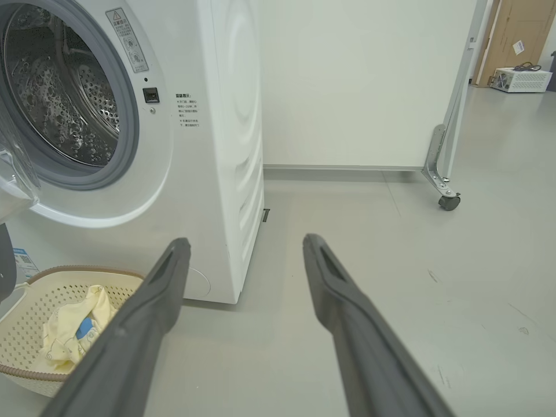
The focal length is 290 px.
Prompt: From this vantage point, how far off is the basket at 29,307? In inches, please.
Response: around 20.3 in

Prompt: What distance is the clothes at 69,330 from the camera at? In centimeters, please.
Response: around 45.0 cm

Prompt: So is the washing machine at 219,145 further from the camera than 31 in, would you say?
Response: no

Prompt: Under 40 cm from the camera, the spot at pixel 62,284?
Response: no

